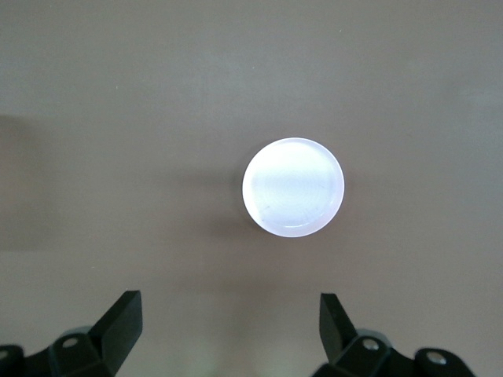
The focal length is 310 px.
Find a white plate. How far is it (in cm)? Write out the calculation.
Location: (294, 178)
Endpoints: (243, 187), (343, 187)
Size in the image = 343 - 243 = 100 px
Actual size ≈ 18.5 cm
Depth = focal length · actual size / size in the image = 310 · 18.5 / 100 = 57.4 cm
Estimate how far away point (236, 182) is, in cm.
56.8
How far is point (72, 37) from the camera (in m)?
0.52
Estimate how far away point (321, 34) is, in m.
0.52
